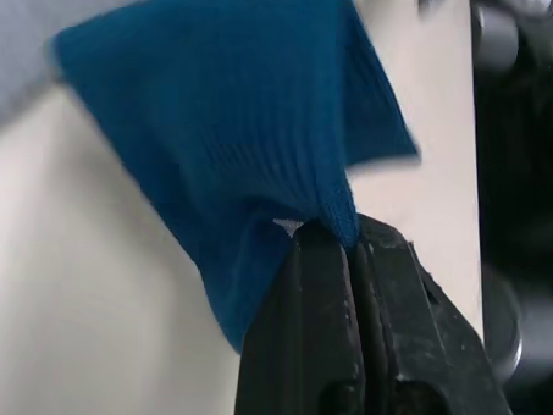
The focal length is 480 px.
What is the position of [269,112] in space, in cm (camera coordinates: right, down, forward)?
(-0.1, -1.7, 8.3)

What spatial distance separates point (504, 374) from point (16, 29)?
0.34 metres

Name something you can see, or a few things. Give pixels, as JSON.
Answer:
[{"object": "blue fabric", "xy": [236, 110]}]

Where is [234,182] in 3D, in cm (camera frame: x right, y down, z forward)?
(-0.9, -0.5, 10.1)

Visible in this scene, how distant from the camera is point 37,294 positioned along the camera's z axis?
6.89 inches

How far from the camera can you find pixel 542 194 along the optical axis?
32.2 centimetres

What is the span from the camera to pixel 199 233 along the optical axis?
0.452ft

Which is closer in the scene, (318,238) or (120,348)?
(318,238)

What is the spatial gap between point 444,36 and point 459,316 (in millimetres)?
221

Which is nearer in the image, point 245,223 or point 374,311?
point 374,311

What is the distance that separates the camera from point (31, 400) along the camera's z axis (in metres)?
0.17

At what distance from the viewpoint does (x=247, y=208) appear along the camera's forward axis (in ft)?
0.35

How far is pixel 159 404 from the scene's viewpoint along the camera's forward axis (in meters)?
0.17

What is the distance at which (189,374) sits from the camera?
0.18 meters

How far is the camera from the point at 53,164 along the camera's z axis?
0.19 meters

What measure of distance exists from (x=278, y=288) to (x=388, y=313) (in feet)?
0.05
